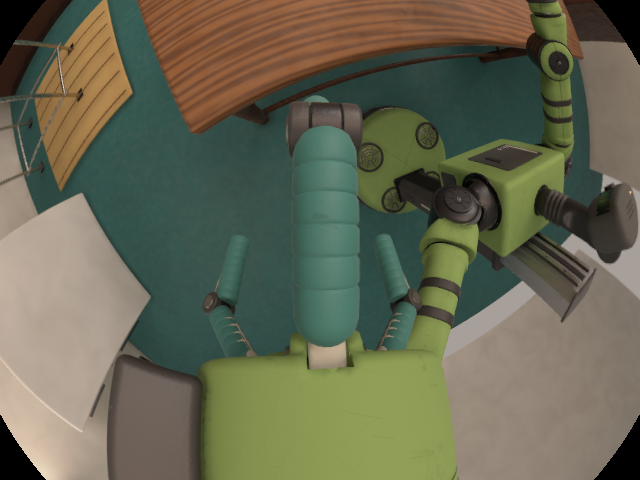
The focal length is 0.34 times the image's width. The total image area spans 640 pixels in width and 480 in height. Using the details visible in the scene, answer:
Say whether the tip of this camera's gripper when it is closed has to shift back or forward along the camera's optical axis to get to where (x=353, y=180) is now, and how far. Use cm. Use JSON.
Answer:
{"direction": "back", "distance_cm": 8.8}

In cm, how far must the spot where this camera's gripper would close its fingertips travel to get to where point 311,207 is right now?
9.2

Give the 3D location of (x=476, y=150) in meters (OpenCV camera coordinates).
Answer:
(0.399, -0.228, 0.428)

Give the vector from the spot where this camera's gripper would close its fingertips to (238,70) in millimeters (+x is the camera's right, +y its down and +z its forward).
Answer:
(-141, -283, 162)

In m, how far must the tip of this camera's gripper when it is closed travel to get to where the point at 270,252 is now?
1.25

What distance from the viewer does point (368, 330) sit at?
5.864ft

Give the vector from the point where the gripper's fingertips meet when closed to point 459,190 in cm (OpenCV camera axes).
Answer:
(24.7, -6.6, 19.3)

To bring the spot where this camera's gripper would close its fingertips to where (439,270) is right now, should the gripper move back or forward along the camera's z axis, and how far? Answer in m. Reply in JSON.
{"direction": "forward", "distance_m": 0.152}

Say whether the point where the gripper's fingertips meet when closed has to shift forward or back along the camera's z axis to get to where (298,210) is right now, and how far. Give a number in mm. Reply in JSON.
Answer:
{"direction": "back", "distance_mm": 89}

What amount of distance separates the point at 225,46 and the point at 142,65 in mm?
1195

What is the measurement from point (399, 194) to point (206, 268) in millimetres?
1269

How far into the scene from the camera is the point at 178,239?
1224 mm

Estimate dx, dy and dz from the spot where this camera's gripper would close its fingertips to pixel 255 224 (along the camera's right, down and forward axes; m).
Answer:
(-0.373, -0.071, 1.117)

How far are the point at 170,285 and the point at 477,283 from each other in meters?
2.70

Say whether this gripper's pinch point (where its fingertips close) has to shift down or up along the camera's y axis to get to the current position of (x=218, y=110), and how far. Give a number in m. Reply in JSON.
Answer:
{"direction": "up", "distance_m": 0.215}

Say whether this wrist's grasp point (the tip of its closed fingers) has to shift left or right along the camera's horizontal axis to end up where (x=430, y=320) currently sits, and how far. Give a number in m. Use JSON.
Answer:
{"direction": "right", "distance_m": 0.147}

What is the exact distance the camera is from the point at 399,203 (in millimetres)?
1019

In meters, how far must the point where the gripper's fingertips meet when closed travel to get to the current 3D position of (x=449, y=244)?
0.27

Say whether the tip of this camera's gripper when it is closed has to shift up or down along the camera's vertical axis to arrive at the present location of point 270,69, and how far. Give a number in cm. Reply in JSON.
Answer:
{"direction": "up", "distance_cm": 28.1}

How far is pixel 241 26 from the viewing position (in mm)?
247
